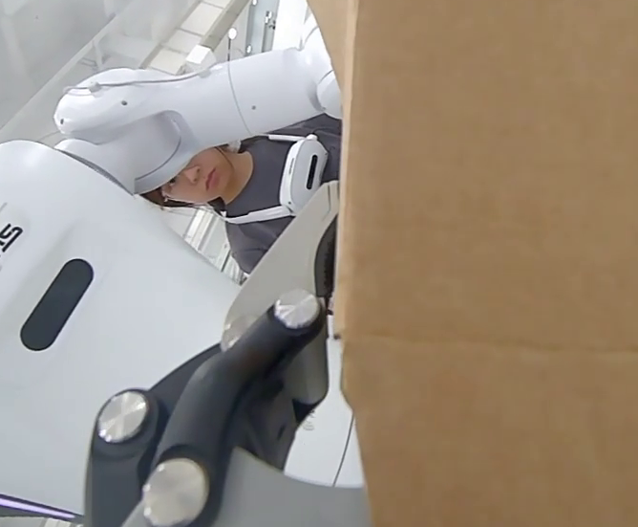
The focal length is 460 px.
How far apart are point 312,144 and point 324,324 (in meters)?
0.864

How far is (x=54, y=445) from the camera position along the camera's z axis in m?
0.346

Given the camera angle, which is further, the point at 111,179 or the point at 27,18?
the point at 27,18

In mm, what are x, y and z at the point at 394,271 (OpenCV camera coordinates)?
(10, 1, 65)

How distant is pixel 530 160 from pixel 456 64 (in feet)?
0.072

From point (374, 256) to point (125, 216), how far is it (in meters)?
0.387

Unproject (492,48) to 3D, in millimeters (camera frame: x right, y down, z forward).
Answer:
(31, -39, 75)

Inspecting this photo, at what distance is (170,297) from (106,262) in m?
0.058

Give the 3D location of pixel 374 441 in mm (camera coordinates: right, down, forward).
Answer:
(7, 21, 59)

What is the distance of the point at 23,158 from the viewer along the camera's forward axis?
401mm

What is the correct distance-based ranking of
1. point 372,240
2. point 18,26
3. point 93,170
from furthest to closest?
1. point 18,26
2. point 93,170
3. point 372,240

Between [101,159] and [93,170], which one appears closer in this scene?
[93,170]

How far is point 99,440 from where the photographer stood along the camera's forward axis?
0.078m

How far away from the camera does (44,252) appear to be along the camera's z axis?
0.346 metres

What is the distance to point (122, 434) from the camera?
0.077m

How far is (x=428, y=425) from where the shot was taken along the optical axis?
0.192 feet

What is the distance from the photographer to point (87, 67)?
5087mm

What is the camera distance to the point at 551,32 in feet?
0.248

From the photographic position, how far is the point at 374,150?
0.071m

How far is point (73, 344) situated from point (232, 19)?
6.619 meters

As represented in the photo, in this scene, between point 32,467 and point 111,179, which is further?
point 111,179

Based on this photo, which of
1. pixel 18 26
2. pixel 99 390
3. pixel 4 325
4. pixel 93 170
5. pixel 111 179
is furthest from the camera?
pixel 18 26

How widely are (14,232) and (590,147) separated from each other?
0.376 meters
